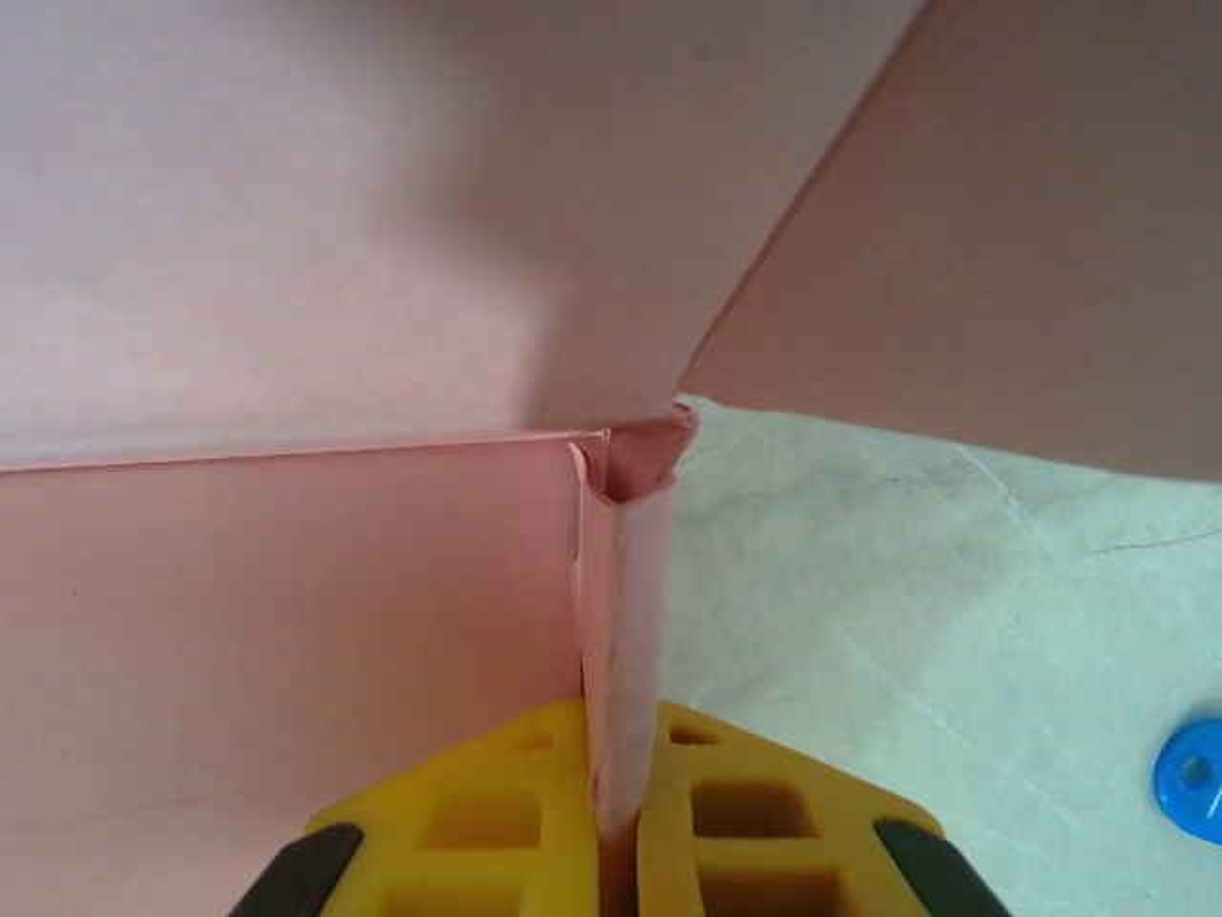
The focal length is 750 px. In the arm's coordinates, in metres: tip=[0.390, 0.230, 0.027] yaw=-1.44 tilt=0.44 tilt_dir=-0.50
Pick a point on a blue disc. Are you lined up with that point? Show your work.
Blue disc: at (1190, 759)
Spot straight below the gripper: (591, 706)
Offset right in the picture ≈ 0.110 m
Offset up in the picture ≈ -0.024 m
Picture right, in the arm's axes = (cos(yaw), sin(yaw)) = (cos(-1.44), sin(-1.44)) = (0.130, -0.991)
Picture up, in the arm's axes = (-sin(yaw), cos(yaw)) = (0.991, 0.130)
Move = offset right × picture right + offset up × picture up = 0.110 × (0.130, -0.991) + (-0.024) × (0.991, 0.130) = (-0.009, -0.112) m
Goal = tip + move = (0.390, 0.230) + (-0.009, -0.112) = (0.381, 0.118) m
Distance to move = √((-0.009)² + (-0.112)²) = 0.112 m
Lined up (within 0.02 m)? 0.112 ≥ 0.02, so no
